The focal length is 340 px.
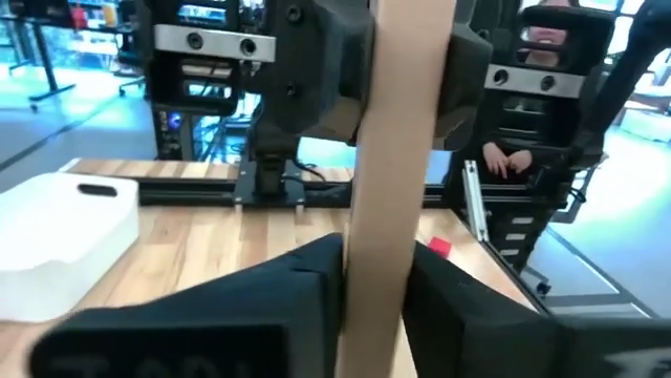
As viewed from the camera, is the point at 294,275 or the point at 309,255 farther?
the point at 309,255

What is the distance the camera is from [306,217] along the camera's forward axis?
0.609m

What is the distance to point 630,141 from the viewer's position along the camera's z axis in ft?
15.997

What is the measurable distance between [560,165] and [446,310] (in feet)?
2.530

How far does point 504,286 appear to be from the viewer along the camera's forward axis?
19.86 inches

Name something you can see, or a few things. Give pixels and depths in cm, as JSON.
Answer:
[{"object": "bar", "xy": [383, 147], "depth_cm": 7.7}]

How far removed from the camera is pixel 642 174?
3.726 metres

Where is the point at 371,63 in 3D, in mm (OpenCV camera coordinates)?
(7, -27, 71)

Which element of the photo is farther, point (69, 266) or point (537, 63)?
point (69, 266)

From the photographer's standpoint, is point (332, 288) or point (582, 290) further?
point (582, 290)

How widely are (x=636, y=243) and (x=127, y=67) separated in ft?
15.411

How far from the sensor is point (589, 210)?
2796 millimetres

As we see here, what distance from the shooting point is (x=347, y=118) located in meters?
0.081

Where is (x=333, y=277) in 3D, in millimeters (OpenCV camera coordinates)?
(-1, 20, 79)

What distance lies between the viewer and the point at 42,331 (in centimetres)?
35.4

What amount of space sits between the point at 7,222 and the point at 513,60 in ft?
1.887

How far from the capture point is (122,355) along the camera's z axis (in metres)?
0.036

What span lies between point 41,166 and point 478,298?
116.74 inches
